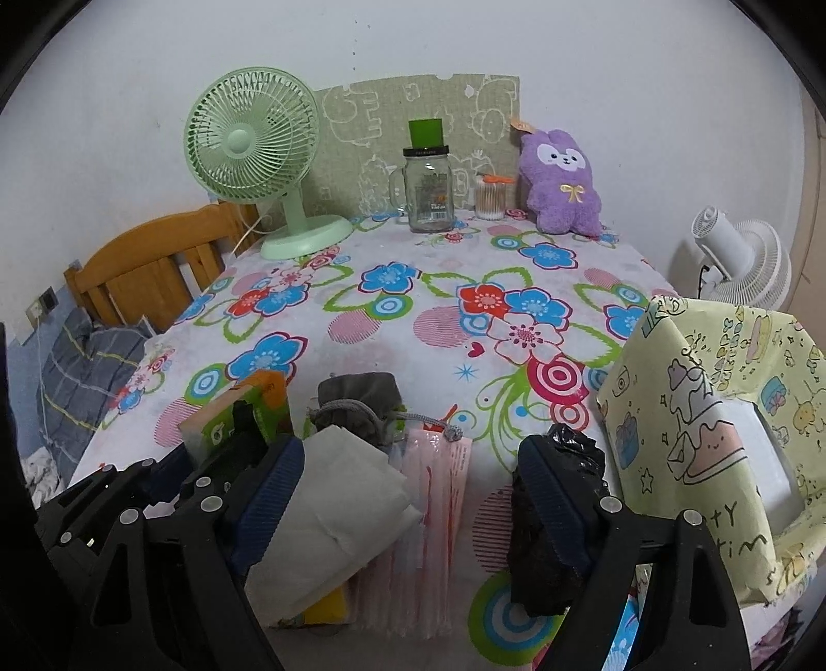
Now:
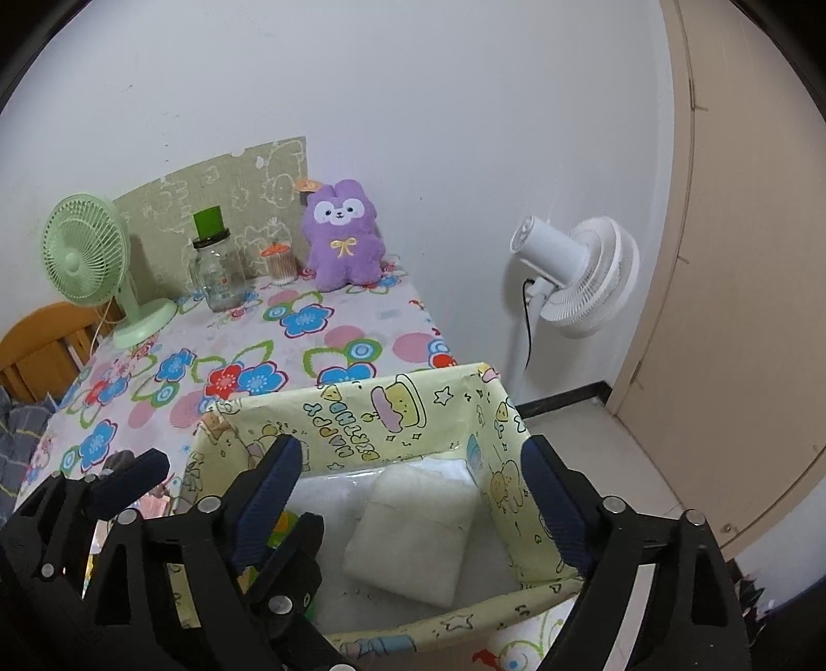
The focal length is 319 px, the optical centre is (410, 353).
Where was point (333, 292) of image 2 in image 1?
[559, 236]
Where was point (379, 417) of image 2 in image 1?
[749, 345]
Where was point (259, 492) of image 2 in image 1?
on the gripper
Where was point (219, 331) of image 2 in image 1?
[438, 250]
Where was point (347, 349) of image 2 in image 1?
[615, 291]
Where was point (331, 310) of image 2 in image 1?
[571, 252]
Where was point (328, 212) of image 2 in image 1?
[554, 155]
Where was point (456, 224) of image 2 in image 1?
[645, 199]
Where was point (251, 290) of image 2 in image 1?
[455, 219]
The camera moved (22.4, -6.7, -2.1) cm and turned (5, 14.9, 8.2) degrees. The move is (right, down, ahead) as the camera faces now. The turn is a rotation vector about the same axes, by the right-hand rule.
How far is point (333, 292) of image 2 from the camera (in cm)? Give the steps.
Match in image 1: (559, 236)
Lens distortion: too large to triangulate
Estimated depth ≈ 53.5 cm
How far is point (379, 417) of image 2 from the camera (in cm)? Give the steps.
Match in image 1: (749, 345)
Lens distortion: too large to triangulate
Estimated depth ≈ 21.1 cm
